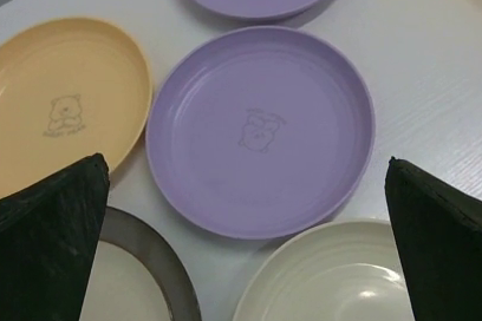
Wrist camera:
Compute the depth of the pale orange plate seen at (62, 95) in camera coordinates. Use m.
Roughly 0.458 m.
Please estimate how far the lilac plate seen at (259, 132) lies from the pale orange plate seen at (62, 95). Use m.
Roughly 0.204 m.
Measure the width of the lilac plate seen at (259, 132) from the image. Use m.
Roughly 0.195 m.
